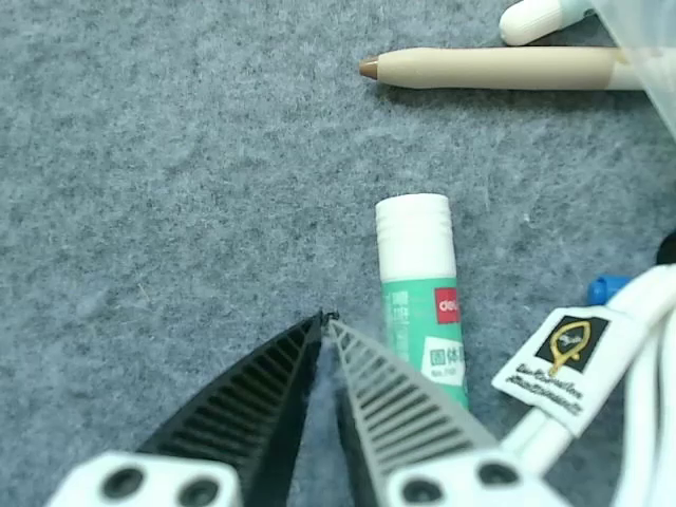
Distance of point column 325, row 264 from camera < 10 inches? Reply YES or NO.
YES.
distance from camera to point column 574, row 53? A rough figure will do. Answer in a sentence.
The camera sees point column 574, row 53 at a depth of 5 inches.
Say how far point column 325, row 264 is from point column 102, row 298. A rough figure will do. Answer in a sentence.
The straight-line distance between point column 325, row 264 and point column 102, row 298 is 3 inches.
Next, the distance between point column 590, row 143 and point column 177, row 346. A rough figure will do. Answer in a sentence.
The real-world distance between point column 590, row 143 and point column 177, row 346 is approximately 5 inches.
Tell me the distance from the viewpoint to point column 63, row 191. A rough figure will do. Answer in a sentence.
The photo places point column 63, row 191 at a depth of 6 inches.
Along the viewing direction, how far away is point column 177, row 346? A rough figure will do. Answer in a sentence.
Point column 177, row 346 sits 6 inches from the camera.
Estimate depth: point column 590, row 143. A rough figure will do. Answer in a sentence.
The camera sees point column 590, row 143 at a depth of 5 inches.
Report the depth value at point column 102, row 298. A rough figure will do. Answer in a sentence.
Point column 102, row 298 has a depth from the camera of 6 inches.
